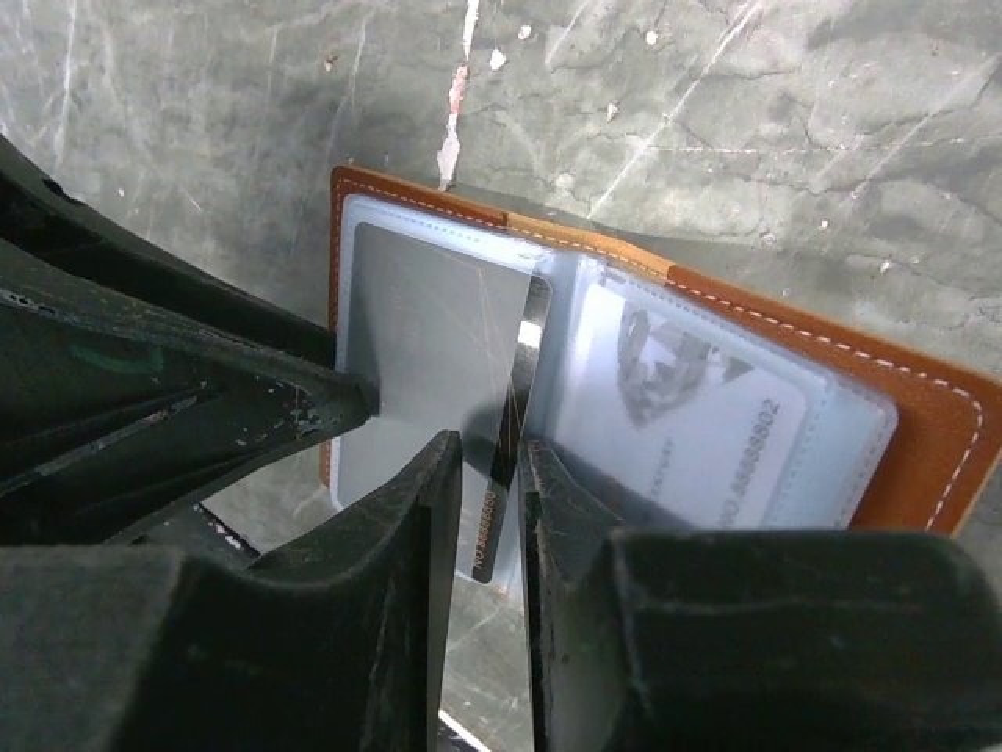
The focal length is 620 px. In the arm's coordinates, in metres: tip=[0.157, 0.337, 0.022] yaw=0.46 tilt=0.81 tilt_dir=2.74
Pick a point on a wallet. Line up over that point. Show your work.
Wallet: pixel (927, 414)
Going straight down, the gripper lands at: (500, 441)
Error right in the image ~ 0.084 m
Error up in the image ~ 0.022 m
Image right, in the arm's axes = (cos(yaw), sin(yaw)) = (cos(0.46), sin(0.46)) = (0.896, 0.444)
Image up, in the arm's axes = (-sin(yaw), cos(yaw)) = (-0.444, 0.896)
Move = error right * image right + error up * image up = 0.084 * (0.896, 0.444) + 0.022 * (-0.444, 0.896) = (0.065, 0.057) m
Goal = tip + move = (0.157, 0.337) + (0.065, 0.057) = (0.222, 0.394) m
Distance to move = sqrt(0.065**2 + 0.057**2) = 0.086 m
Lined up already (within 0.02 m)? 0.086 >= 0.02, so no
